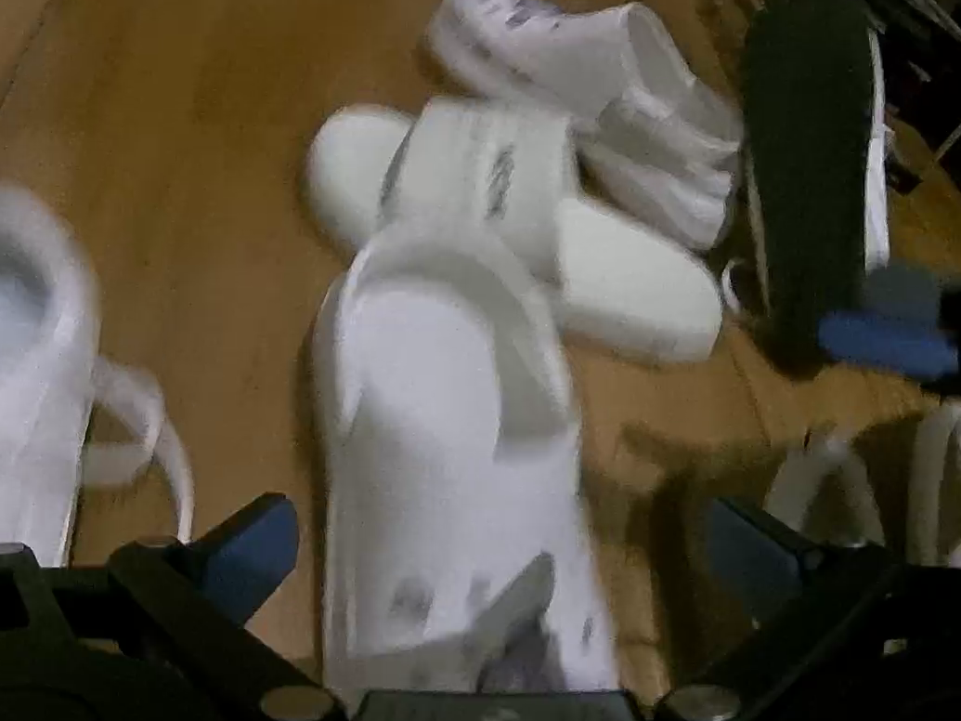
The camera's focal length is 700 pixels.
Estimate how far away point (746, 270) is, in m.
0.502
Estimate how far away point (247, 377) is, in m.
0.322
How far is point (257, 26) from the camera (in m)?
0.473
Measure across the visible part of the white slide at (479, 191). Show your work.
True size ≈ 26.5 cm
Endpoints: (320, 131), (713, 279)
Size in the image = sqrt((713 - 320)^2 + (279 - 131)^2) = 420 px
